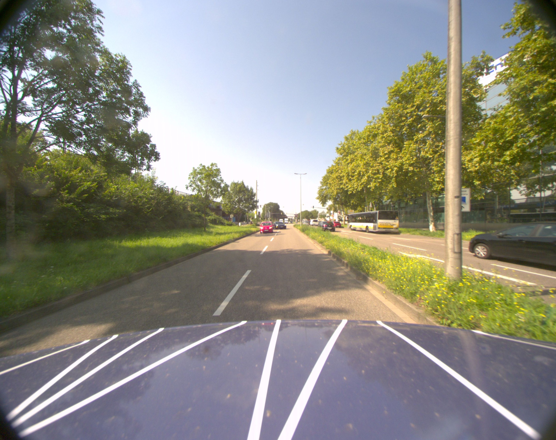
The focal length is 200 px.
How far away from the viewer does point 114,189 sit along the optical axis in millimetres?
13589

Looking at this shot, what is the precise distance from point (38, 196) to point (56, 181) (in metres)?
1.71

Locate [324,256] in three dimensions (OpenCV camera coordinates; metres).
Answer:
(2.05, 1.56, 8.87)

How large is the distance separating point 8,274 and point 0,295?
2.08 metres

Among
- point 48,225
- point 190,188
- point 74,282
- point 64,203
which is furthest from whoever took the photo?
point 190,188

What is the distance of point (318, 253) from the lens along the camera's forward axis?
31.9ft

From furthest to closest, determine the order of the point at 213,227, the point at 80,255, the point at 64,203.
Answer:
the point at 213,227, the point at 64,203, the point at 80,255

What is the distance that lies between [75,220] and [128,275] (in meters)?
8.70

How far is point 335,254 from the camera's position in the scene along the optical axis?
7341 millimetres

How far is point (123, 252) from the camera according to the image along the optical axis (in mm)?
8768

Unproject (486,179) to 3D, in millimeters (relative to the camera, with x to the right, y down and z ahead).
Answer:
(17948, -3680, 16910)

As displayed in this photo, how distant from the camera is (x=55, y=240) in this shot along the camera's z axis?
9.15 meters

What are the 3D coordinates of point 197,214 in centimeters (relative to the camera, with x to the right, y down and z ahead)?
(-1144, -105, 2745)

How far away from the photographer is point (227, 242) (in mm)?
14284

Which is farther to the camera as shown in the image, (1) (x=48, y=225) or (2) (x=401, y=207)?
(2) (x=401, y=207)

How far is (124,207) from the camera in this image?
13.7 metres

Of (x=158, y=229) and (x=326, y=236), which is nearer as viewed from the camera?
(x=326, y=236)

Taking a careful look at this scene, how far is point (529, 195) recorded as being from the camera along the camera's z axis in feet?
77.6

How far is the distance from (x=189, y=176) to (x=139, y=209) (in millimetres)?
7340

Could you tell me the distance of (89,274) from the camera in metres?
5.78

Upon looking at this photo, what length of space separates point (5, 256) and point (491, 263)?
684 inches

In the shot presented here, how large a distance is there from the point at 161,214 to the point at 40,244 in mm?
9654

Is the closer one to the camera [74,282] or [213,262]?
[74,282]
